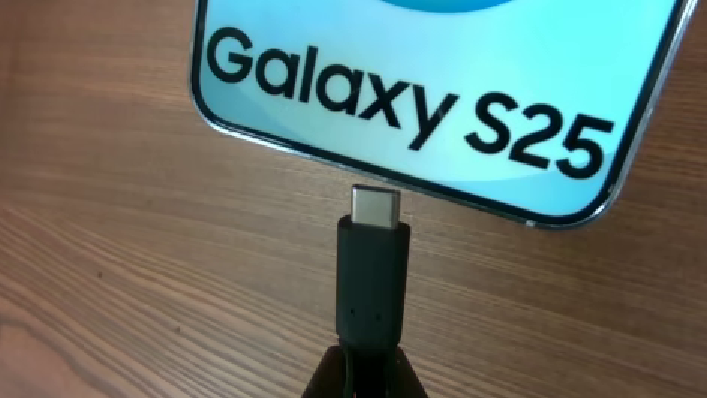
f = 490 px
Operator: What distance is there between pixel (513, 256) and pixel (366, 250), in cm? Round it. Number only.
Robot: 20
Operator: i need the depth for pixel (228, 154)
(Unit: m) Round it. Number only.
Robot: 0.37
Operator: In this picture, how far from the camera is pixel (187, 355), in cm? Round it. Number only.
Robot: 37
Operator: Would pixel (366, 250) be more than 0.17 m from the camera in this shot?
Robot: no
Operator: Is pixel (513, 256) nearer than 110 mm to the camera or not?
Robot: no
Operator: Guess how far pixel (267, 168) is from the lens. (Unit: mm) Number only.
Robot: 351
